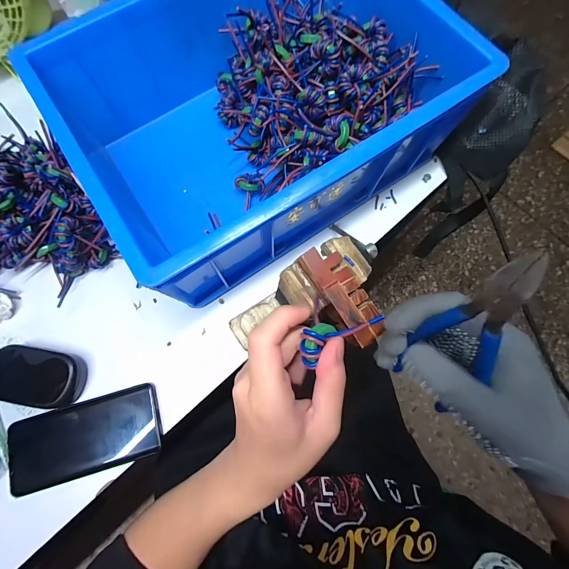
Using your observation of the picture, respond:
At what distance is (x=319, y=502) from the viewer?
40.7 cm

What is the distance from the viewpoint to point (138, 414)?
0.35 metres

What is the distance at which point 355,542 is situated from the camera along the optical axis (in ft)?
1.14

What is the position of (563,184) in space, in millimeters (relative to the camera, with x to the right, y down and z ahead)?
(1109, -403, 1249)

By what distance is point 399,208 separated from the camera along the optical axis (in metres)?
0.42

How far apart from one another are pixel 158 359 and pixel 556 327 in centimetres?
135.6

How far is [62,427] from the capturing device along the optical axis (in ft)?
1.12

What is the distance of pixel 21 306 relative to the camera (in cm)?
37.5

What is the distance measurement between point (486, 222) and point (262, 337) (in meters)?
1.30

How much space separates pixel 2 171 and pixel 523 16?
2.02m

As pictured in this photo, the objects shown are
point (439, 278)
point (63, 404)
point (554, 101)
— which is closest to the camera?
point (63, 404)

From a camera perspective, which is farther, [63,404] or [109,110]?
[109,110]

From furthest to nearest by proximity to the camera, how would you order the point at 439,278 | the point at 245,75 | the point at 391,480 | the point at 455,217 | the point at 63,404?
the point at 439,278 → the point at 455,217 → the point at 391,480 → the point at 245,75 → the point at 63,404

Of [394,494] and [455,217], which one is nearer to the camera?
[394,494]

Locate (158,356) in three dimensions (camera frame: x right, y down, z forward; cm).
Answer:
(-15.5, 8.6, 36.5)

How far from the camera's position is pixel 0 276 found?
379mm

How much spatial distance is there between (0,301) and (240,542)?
39.1 cm

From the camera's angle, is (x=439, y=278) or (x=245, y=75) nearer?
(x=245, y=75)

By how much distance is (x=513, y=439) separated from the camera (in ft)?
0.62

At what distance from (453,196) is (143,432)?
1.664ft

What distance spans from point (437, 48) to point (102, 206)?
1.282 feet

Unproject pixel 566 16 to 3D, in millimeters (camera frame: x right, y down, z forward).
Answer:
(1382, -1327, 1519)

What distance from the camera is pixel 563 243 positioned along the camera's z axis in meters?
1.19
